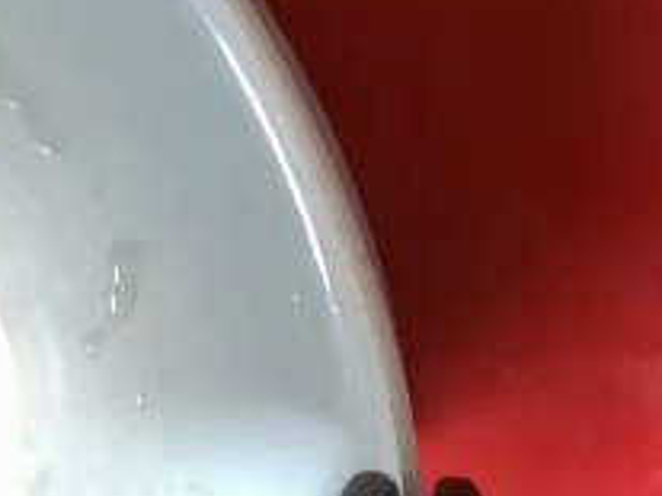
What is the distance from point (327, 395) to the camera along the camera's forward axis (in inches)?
4.44

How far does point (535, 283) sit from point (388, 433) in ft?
0.079

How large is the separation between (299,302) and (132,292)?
0.020 meters

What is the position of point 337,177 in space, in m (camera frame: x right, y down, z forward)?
(0.001, -0.007, 0.104)

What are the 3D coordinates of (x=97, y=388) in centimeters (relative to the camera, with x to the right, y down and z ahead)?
(-2.6, 1.6, 12.3)

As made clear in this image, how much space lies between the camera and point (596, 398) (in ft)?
0.334

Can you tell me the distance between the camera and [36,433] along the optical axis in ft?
0.422

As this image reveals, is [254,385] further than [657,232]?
Yes

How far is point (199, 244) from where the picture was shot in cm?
11.2

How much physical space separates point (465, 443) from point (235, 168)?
37mm

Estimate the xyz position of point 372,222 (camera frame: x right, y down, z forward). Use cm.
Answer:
(0.4, -0.3, 10.4)

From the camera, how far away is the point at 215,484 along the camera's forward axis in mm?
123

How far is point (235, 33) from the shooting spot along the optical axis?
0.102 m

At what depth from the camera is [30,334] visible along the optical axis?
0.406ft

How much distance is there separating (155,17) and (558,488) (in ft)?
0.205

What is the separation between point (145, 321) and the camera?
0.118 m

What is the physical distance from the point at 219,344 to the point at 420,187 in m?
0.030

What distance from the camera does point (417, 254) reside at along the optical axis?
0.104 meters

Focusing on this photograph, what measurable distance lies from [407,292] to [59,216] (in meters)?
0.040
